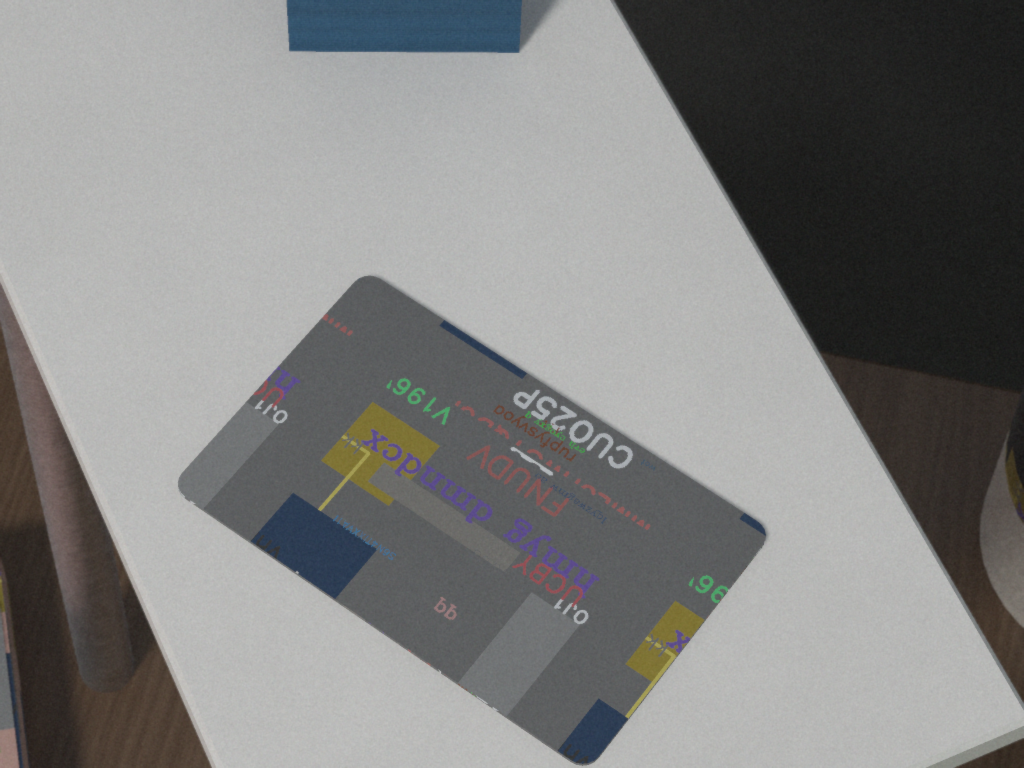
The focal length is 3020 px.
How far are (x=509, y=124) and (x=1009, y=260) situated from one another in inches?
30.07

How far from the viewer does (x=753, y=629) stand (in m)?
0.498

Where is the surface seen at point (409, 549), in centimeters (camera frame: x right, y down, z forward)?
(-1.7, 2.8, 50.2)

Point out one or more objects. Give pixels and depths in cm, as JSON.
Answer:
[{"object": "card", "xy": [474, 517], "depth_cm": 50.6}]

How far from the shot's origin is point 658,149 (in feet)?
1.790

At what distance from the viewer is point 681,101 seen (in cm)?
123.6

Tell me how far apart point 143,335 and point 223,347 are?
1.4 centimetres

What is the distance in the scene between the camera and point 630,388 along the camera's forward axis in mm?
520

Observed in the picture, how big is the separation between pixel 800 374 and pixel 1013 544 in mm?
269

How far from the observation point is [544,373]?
52.1 centimetres

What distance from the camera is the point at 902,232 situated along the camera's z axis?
1281mm

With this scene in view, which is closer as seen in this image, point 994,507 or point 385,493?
point 385,493

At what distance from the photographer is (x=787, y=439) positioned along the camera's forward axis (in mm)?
516

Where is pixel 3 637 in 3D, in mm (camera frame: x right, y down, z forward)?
(-127, 63, 754)

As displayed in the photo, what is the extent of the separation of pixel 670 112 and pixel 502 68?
3.2 cm

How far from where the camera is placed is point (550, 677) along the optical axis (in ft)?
1.613

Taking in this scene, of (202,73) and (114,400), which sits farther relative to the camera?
(202,73)

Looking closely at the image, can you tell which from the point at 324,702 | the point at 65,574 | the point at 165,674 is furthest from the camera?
the point at 165,674
